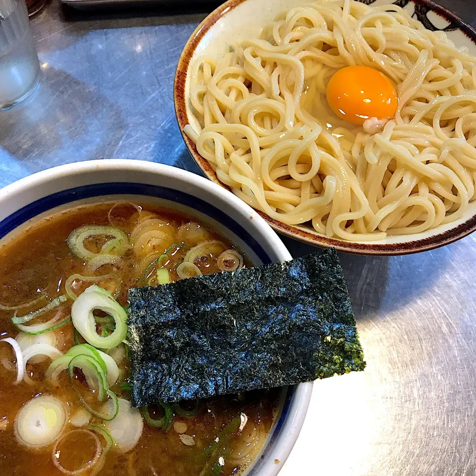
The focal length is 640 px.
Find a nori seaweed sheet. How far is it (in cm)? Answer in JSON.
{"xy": [243, 330], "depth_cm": 25.7}
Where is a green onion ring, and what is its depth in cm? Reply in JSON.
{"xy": [39, 311], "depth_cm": 27.2}
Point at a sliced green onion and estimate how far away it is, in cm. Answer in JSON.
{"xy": [85, 351], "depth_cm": 26.0}
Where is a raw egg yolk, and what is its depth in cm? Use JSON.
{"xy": [361, 94], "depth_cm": 38.4}
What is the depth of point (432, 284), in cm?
36.9
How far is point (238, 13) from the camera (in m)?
0.394
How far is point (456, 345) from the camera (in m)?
0.353
